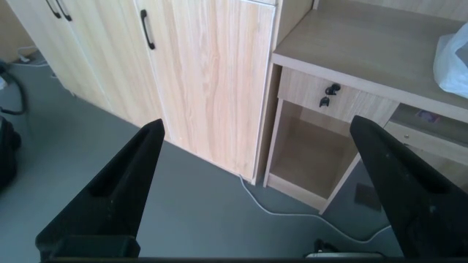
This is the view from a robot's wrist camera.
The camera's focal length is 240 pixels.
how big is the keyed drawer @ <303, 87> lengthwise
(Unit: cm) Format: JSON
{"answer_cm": 28.3}
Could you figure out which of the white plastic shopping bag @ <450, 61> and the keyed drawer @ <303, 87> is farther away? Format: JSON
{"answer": "keyed drawer"}
